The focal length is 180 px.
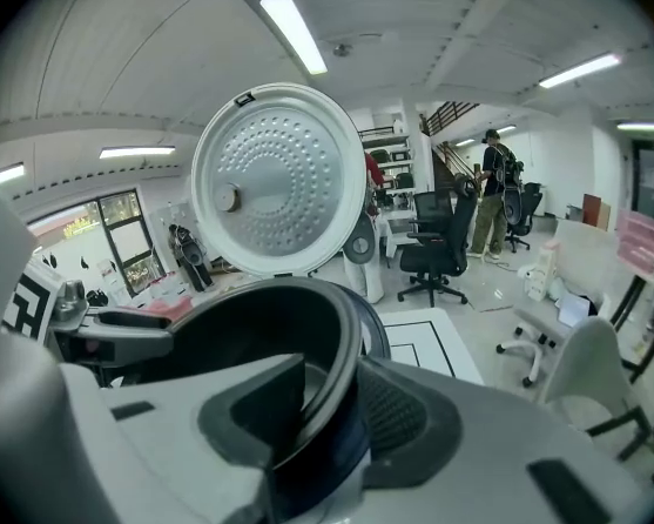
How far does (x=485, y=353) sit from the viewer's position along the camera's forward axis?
0.896 metres

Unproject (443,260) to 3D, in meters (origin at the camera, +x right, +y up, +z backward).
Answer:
(0.969, 0.023, -1.320)

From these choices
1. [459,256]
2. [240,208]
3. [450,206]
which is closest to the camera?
[240,208]

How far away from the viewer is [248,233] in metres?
0.258

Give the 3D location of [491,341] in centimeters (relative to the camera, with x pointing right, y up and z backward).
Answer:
(123.3, -58.0, -96.0)

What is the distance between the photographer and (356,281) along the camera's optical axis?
1.964 metres

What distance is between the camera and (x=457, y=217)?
4.037ft

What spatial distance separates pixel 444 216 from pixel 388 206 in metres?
1.268

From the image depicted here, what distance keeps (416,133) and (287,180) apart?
3.424 m

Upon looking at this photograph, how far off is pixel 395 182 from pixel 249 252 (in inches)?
118.48

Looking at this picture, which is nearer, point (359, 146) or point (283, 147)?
point (359, 146)

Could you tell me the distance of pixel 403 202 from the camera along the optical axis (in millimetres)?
3012

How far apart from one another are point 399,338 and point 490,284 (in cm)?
200.1

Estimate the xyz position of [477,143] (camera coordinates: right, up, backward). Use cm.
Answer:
(411.6, 334.6, -352.8)

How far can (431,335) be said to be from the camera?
34.3 cm

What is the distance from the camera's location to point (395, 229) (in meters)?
2.778

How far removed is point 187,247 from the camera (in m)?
2.999

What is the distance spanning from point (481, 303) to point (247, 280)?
341.7 cm

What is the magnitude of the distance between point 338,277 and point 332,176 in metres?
2.249

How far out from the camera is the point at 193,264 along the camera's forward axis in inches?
120.68

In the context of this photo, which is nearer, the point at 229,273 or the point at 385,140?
the point at 385,140

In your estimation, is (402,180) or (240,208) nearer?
(240,208)

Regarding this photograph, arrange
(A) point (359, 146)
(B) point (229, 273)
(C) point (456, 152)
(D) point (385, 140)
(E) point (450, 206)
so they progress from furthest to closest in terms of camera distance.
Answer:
1. (C) point (456, 152)
2. (B) point (229, 273)
3. (D) point (385, 140)
4. (E) point (450, 206)
5. (A) point (359, 146)
